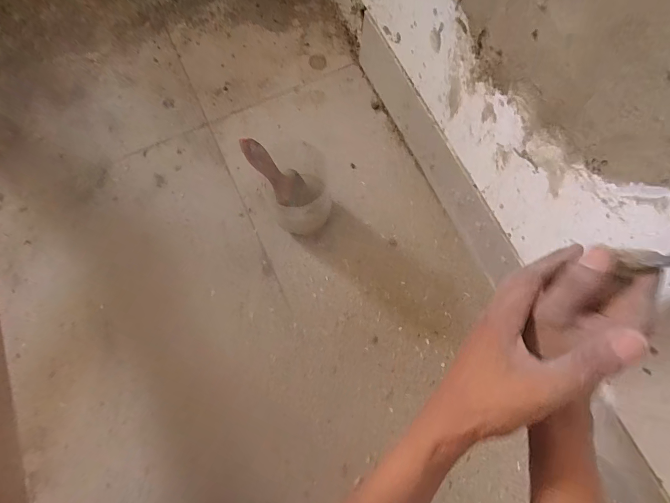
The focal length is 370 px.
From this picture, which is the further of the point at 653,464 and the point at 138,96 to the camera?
the point at 138,96

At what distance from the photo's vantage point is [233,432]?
481 mm

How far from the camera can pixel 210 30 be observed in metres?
0.626

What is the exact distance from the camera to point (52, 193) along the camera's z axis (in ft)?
1.815

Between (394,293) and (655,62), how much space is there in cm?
36.2

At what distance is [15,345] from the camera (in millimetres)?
499

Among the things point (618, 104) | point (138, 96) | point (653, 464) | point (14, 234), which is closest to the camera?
point (618, 104)

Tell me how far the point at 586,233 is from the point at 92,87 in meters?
0.718

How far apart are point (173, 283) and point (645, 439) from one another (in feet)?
1.893

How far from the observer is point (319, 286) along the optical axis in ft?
1.717

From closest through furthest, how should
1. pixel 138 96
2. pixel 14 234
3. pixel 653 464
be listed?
pixel 653 464, pixel 14 234, pixel 138 96

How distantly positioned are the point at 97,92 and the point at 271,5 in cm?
32.7

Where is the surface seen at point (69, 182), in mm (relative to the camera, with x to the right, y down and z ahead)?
(-398, -103, 555)

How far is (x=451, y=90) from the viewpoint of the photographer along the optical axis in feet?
1.352

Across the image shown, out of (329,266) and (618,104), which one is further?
(329,266)

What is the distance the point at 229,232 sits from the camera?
1.773 ft

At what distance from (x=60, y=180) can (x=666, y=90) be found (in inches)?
27.34

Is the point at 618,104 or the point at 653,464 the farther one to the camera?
the point at 653,464

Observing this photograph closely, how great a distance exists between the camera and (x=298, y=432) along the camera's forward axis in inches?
18.84

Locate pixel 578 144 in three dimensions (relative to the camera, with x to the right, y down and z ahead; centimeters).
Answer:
(19.0, -8.3, 28.9)

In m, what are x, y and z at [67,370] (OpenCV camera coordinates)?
(-0.359, 0.160, 0.497)

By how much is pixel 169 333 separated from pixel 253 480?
0.722 ft

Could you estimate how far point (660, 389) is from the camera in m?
0.320
